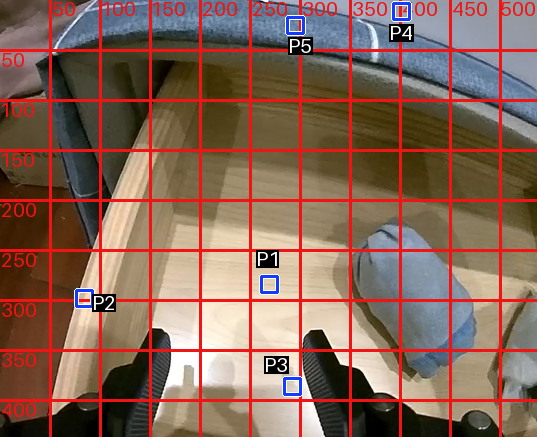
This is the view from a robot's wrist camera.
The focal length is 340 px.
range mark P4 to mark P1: 169 mm
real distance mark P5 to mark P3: 181 mm
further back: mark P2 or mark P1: mark P1
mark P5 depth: 112 mm
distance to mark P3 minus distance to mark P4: 53 mm
